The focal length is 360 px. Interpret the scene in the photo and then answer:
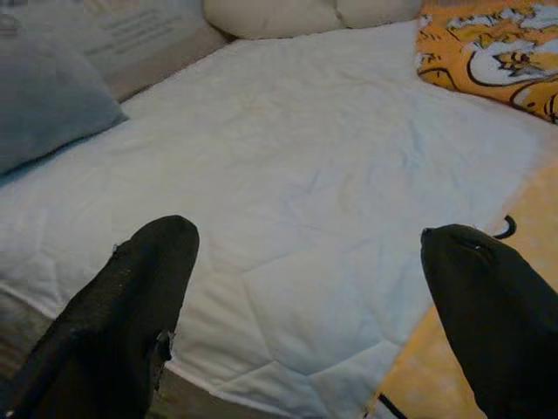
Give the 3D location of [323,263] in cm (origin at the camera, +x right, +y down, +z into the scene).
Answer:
(4.4, 5.7, 38.4)

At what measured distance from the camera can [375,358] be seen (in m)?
0.319

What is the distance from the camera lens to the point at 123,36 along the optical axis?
0.964 m

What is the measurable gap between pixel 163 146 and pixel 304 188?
33.7 centimetres

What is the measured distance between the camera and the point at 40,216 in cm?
56.2

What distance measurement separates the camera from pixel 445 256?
9.0 centimetres

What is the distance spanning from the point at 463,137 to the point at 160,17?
0.984m

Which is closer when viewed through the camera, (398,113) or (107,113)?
(398,113)

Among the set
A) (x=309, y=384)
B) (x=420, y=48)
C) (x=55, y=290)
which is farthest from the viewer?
(x=420, y=48)

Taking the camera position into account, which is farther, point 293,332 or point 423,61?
point 423,61

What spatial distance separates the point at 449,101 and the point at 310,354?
1.655ft

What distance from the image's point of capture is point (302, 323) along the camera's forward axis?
1.154 ft

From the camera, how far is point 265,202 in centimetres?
48.2

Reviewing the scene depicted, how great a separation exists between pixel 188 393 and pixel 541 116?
61.4 centimetres

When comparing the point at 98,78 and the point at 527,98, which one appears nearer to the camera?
the point at 527,98

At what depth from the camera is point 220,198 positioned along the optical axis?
51.0 centimetres

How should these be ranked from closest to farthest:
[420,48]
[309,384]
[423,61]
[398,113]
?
[309,384]
[398,113]
[423,61]
[420,48]

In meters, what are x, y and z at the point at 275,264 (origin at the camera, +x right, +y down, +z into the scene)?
(-0.008, 0.060, 0.398)

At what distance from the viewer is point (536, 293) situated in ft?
0.215

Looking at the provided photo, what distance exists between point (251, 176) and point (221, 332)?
0.244m

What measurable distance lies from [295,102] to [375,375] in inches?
22.48

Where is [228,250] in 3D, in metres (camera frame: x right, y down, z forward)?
(-0.065, 0.048, 0.428)

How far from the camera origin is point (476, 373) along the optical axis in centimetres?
7.7
